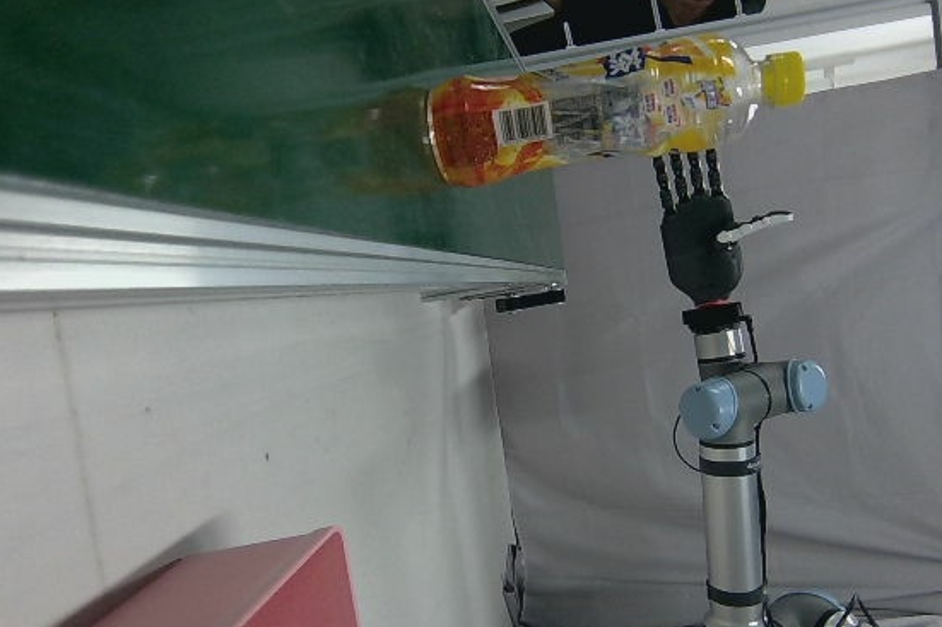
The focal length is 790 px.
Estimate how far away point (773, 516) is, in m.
1.529
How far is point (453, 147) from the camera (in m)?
0.483
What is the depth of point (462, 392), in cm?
133.2
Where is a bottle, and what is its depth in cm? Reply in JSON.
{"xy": [688, 94], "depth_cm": 50.2}
